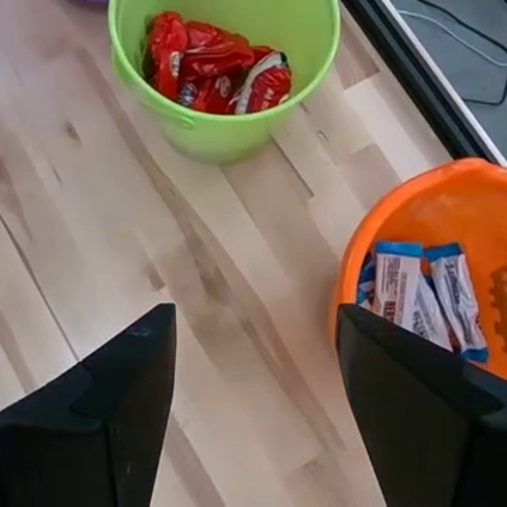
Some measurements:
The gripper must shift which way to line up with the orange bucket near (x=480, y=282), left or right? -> Right
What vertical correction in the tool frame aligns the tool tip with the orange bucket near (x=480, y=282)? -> Down: 8.5 cm
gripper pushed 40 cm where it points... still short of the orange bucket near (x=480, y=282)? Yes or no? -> No
